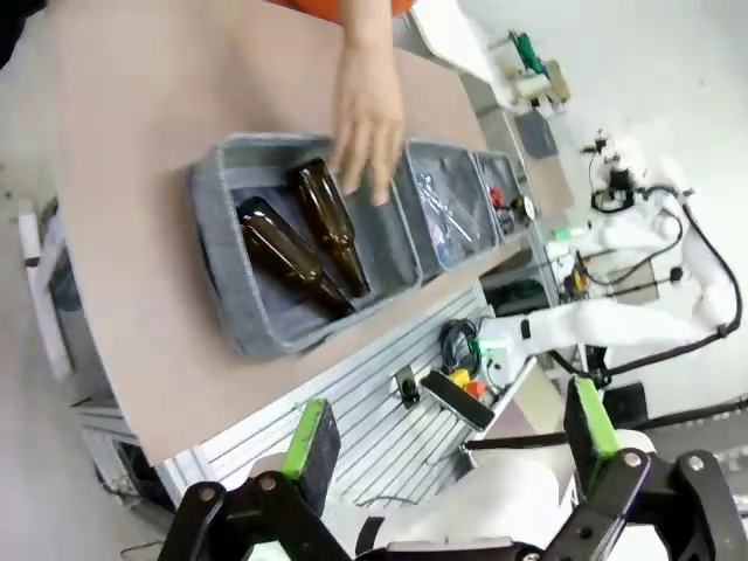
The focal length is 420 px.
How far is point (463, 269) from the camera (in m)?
0.913
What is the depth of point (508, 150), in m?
1.985
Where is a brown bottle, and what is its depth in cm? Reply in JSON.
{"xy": [274, 244], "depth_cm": 45.8}
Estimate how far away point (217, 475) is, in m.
0.517
